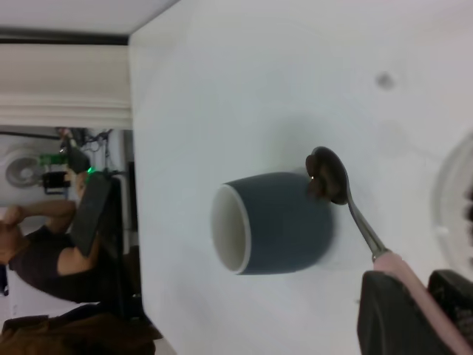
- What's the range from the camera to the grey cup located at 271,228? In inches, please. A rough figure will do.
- 14 inches
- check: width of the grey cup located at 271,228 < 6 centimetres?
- No
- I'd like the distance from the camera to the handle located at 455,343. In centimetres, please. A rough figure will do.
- 11 centimetres
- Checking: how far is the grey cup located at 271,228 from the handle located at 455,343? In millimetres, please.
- 252 millimetres
